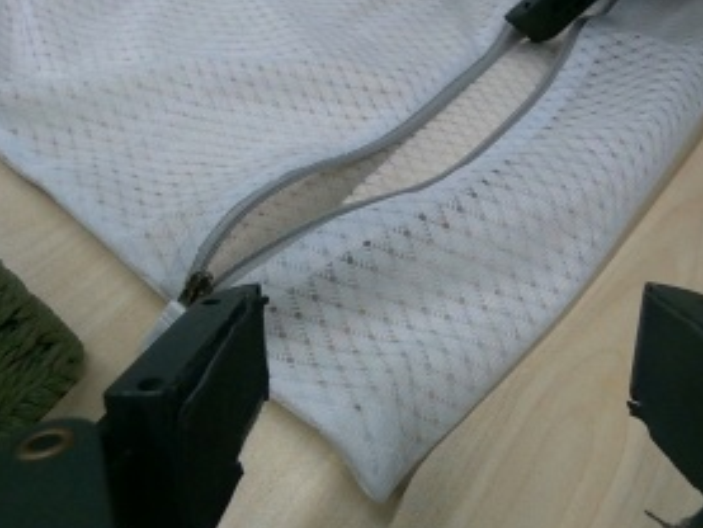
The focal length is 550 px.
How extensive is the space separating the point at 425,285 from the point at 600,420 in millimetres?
64

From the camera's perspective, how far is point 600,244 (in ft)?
0.588

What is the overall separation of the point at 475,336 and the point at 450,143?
79 millimetres

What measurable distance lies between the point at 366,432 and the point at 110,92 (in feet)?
0.540

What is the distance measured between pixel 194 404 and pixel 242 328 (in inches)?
0.75

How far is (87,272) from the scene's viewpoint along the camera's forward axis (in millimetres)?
181

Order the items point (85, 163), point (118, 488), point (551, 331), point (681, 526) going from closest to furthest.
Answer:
point (118, 488), point (681, 526), point (551, 331), point (85, 163)

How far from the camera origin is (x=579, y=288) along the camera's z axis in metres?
0.170

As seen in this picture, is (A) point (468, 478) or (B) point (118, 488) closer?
(B) point (118, 488)

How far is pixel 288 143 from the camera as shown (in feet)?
0.683

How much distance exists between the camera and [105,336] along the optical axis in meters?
0.167

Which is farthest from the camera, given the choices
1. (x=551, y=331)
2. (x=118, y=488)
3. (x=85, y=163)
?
(x=85, y=163)

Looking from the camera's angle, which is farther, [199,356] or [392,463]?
[392,463]

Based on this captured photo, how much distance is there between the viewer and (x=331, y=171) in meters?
0.198

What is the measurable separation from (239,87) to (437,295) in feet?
0.400

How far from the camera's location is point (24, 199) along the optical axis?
0.657ft

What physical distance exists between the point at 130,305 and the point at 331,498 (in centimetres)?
8.4

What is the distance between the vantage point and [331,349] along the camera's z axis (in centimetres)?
15.9

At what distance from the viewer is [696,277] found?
0.170 m

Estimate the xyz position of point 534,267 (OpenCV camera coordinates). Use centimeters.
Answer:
(6.0, 0.1, 17.5)

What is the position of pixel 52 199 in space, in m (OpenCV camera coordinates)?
(-0.102, -0.022, 0.200)

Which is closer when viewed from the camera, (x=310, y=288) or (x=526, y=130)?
(x=310, y=288)

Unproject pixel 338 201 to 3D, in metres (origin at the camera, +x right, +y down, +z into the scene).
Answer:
(-0.004, -0.021, 0.189)
